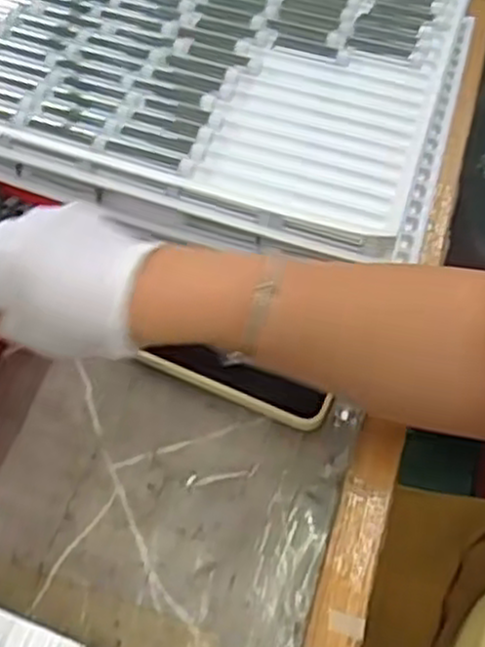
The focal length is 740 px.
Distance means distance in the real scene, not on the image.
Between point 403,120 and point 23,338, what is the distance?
0.310 meters

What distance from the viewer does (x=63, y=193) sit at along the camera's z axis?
52.9cm

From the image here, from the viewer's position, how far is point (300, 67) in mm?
560

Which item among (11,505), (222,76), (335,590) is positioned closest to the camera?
(335,590)

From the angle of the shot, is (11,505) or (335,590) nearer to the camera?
(335,590)

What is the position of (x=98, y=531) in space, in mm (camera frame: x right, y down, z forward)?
(-87, 121, 471)

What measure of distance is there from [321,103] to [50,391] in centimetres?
28.4

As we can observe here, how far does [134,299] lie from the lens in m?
0.377

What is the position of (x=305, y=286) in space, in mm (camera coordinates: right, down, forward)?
(34, -21, 394)

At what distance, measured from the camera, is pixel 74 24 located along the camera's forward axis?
0.569 m

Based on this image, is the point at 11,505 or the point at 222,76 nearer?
the point at 11,505

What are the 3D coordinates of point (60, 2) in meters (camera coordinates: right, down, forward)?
(-0.153, -0.270, 0.583)

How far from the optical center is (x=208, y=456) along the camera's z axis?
0.493m

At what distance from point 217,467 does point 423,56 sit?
34.5 centimetres

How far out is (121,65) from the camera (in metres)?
0.545

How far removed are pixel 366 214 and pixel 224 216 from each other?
3.68 inches

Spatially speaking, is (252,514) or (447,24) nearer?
(252,514)

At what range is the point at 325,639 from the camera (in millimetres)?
424

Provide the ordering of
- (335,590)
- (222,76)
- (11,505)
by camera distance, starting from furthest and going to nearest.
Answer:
(222,76) > (11,505) > (335,590)

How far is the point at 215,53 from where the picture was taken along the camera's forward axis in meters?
0.560

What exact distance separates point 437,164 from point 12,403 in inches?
14.29

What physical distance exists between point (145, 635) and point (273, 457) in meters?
0.123

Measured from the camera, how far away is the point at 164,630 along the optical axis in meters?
0.447
